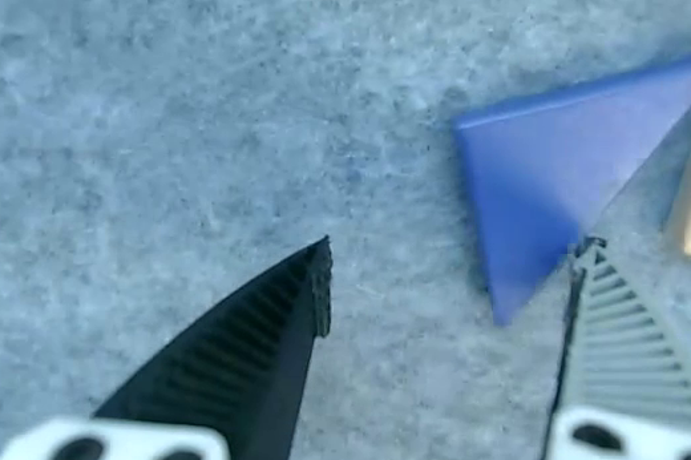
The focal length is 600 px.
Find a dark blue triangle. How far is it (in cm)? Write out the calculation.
Pixel: (549, 157)
Edge pixels: (507, 101), (614, 194)
Size in the image = √((614 − 507)² + (194 − 101)²) = 142 px
Physical size ≈ 2.8 cm
Depth = focal length × physical size / size in the image = 600 × 2.8 / 142 = 11.8 cm
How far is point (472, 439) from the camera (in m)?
0.15
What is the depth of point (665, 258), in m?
0.13
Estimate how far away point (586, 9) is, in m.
0.11
